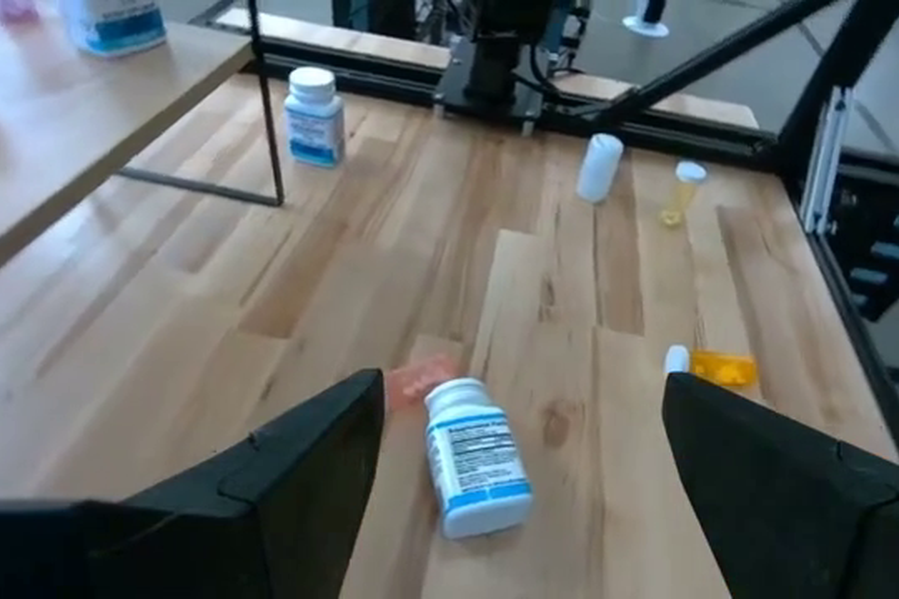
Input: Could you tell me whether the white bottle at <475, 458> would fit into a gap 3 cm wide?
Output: no
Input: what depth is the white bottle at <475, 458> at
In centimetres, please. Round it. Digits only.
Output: 30
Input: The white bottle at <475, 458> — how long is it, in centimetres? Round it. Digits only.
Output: 9
